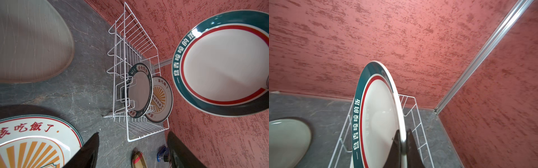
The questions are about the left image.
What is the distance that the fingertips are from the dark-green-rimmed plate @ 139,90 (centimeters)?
Estimated at 24.1 cm.

